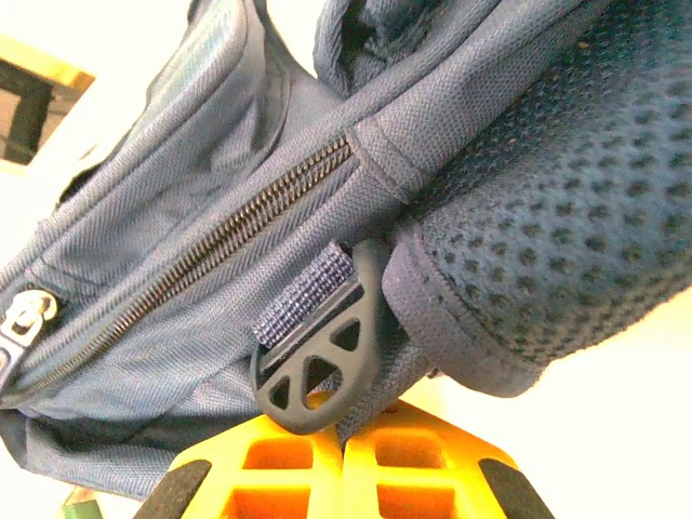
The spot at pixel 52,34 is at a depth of 56.6 cm.
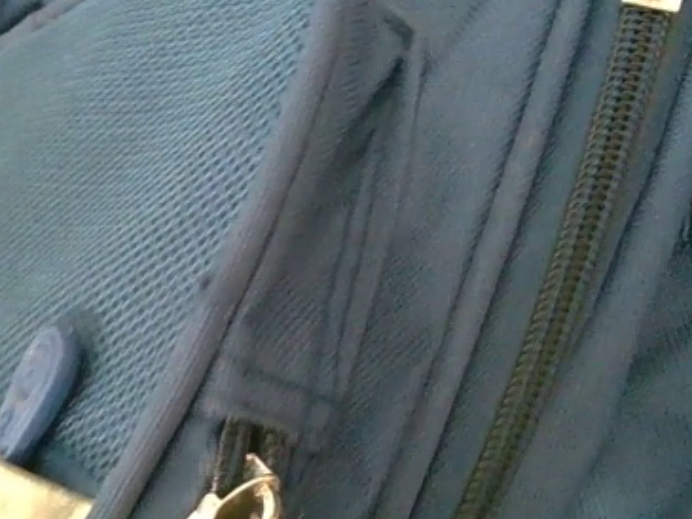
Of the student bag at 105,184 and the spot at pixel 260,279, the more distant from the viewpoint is the student bag at 105,184.
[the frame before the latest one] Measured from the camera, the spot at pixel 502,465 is 6.2 cm away.
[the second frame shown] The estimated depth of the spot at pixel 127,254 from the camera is 11.2 cm.
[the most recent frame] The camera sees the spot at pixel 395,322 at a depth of 11.8 cm.
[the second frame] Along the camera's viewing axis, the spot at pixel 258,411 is 9.4 cm out.
